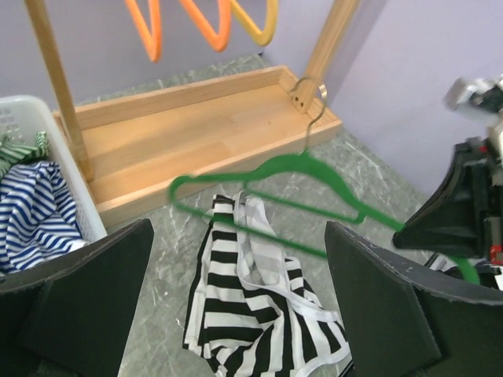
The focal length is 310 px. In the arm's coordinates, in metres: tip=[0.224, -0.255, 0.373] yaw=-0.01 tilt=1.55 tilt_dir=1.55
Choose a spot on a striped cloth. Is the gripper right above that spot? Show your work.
Striped cloth: pixel (257, 321)
Spot straight below the gripper: (183, 357)
Gap right in the image ≈ 0.100 m
Gap up in the image ≈ 0.048 m
Image right, in the arm's axes = (cos(yaw), sin(yaw)) = (cos(-0.01), sin(-0.01)) = (1.000, -0.010)
Image up, in the arm's axes = (-sin(yaw), cos(yaw)) = (0.010, 1.000)
Move = gap right * image right + gap up * image up = 0.100 * (1.000, -0.010) + 0.048 * (0.010, 1.000) = (0.100, 0.047) m
New position = tip + move = (0.224, -0.255) + (0.100, 0.047) = (0.324, -0.208) m
Length of the move = sqrt(0.100^2 + 0.047^2) = 0.110 m
Lined up (within 0.02 m)? 0.110 >= 0.02, so no
